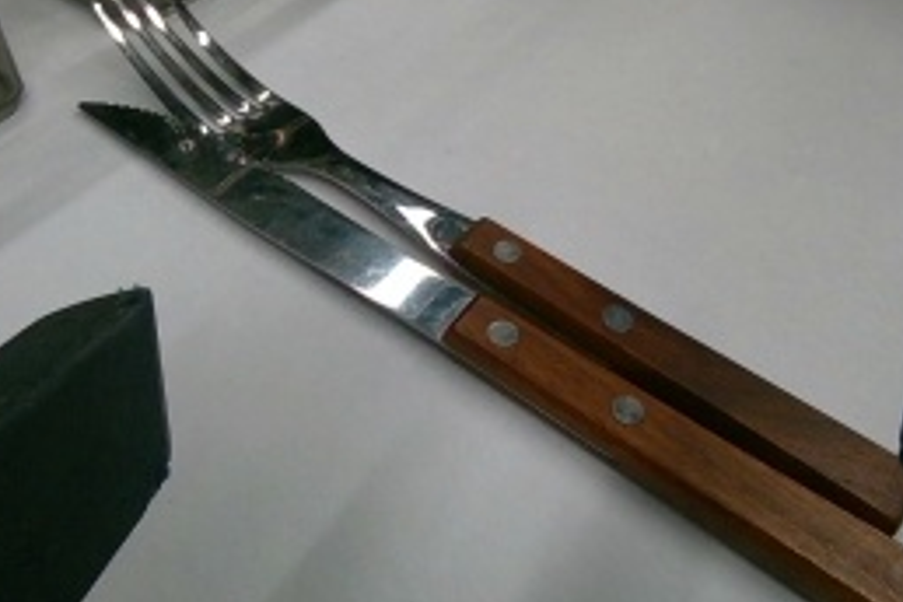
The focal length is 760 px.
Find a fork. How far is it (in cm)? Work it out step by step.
Pixel: (225, 106)
Edges: (96, 1), (898, 527)
Span in pixels = sqrt((898 - 96)^2 + (527 - 1)^2) = 959 px
Actual span ≈ 21.7 cm
Depth = focal length * actual span / span in pixels = 760 * 21.7 / 959 = 17.2 cm
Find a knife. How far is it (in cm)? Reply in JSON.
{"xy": [838, 561], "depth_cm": 12.7}
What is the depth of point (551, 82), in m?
0.216
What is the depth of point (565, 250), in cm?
17.7
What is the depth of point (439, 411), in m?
0.147
